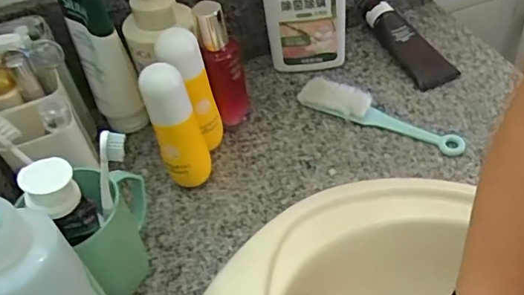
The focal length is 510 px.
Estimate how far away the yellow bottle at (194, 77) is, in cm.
54.0
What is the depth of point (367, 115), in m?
0.59
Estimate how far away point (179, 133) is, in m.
0.49
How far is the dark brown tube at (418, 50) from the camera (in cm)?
68.3
